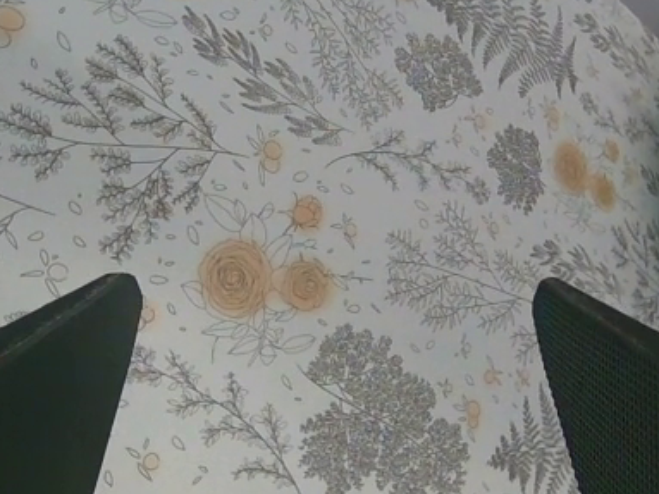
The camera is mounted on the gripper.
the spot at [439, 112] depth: 43 centimetres
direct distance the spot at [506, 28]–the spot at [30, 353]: 45 centimetres
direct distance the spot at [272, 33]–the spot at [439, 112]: 12 centimetres
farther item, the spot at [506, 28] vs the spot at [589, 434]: the spot at [506, 28]
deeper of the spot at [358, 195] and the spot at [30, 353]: the spot at [358, 195]
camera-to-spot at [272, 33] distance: 37 centimetres
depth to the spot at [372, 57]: 40 centimetres
